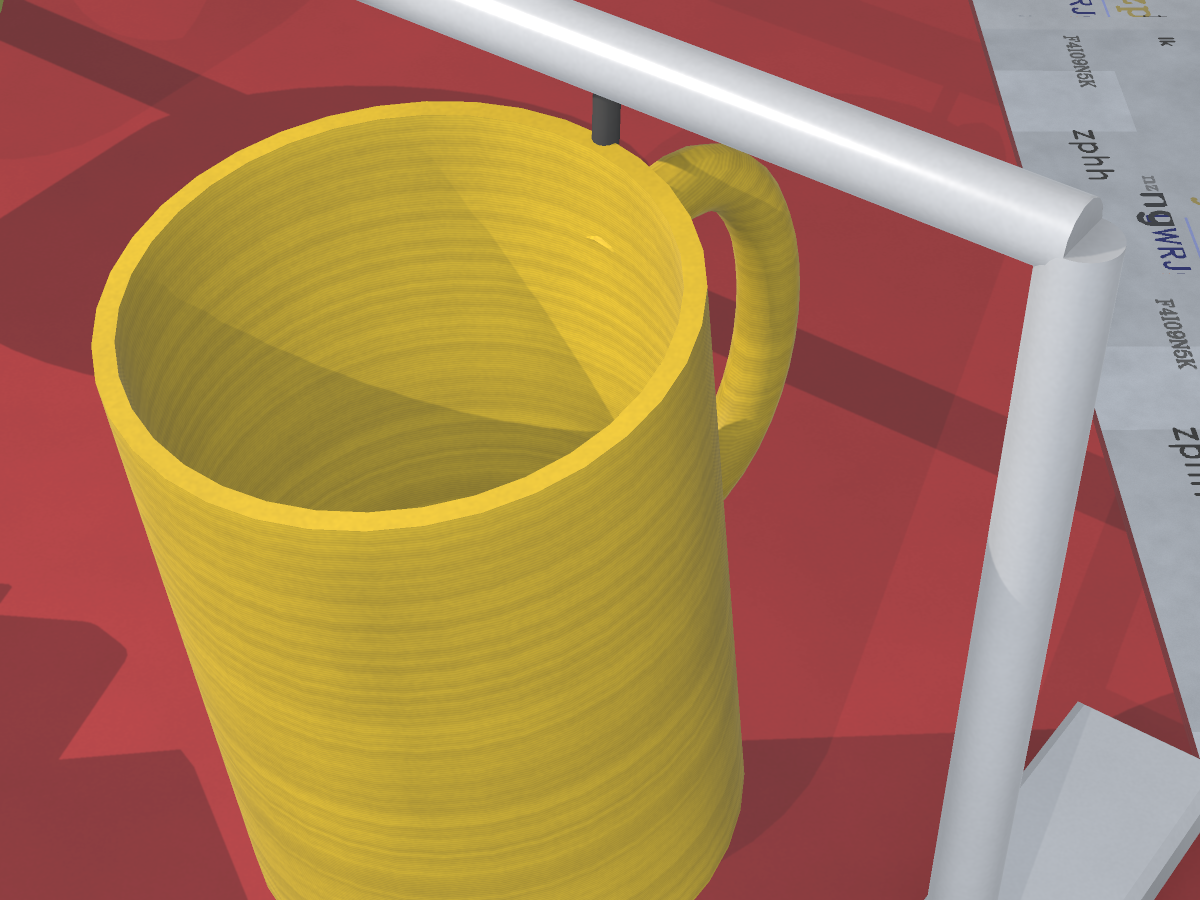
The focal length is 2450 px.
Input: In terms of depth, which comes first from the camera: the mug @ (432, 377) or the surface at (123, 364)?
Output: The surface at (123, 364)
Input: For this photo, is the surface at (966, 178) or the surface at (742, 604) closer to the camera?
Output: The surface at (966, 178)
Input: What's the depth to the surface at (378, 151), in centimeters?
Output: Around 34.5 centimetres
